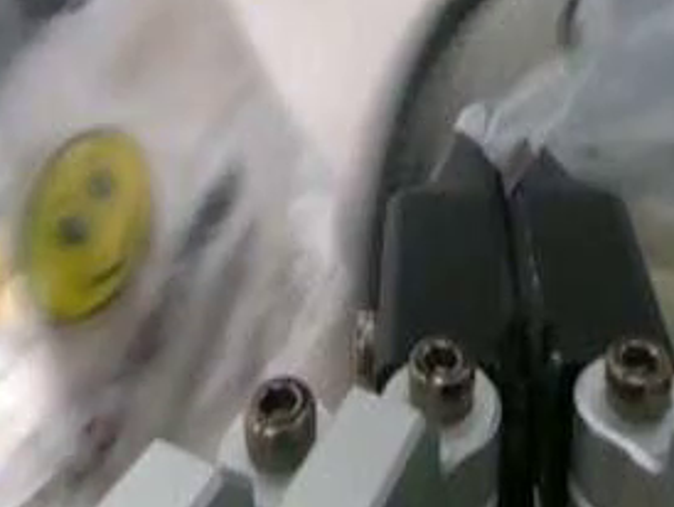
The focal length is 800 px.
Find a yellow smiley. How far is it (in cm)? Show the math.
Location: (89, 205)
Opposite edges: (25, 217), (149, 234)
Span in the image = sqrt((149 - 25)**2 + (234 - 217)**2) = 125 px
Physical span ~ 6.7 cm
Depth = focal length * physical span / span in the image = 800 * 6.7 / 125 = 42.9 cm
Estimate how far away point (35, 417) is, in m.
0.377
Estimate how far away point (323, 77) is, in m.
0.593
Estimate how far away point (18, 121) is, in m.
0.404
